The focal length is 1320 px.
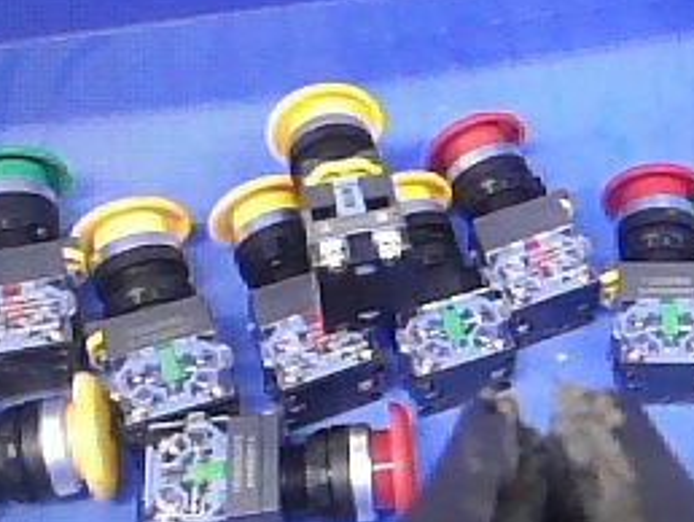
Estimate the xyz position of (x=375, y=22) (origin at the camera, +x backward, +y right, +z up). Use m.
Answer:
(-0.530, 0.011, 0.096)

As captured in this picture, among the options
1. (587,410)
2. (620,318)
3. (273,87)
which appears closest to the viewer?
(587,410)

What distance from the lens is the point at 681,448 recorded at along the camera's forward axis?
16.43 inches

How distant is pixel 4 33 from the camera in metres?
0.53

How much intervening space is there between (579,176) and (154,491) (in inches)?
7.49

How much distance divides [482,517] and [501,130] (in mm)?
378

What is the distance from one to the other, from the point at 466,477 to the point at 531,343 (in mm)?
347

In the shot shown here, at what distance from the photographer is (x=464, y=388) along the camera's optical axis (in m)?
0.42

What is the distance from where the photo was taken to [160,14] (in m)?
0.53

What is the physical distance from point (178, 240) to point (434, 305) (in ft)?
0.29

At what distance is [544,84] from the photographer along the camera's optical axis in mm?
508

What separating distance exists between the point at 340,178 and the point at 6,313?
110mm

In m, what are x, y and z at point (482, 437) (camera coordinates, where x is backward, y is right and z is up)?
(-0.105, 0.011, -0.014)

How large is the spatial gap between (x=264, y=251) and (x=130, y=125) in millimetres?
99

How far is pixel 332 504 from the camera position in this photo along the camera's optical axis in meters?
0.39

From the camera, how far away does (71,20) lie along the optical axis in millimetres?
526

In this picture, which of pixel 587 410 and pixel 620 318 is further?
pixel 620 318

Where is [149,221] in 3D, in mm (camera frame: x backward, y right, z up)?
(-445, -63, 13)

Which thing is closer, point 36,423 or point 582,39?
point 36,423

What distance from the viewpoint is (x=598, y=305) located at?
44.7 cm

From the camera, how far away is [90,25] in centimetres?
52.9

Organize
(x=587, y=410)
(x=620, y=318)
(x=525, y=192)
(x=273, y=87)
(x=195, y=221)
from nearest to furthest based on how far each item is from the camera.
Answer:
(x=587, y=410), (x=620, y=318), (x=525, y=192), (x=195, y=221), (x=273, y=87)

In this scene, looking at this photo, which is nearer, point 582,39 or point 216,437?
point 216,437
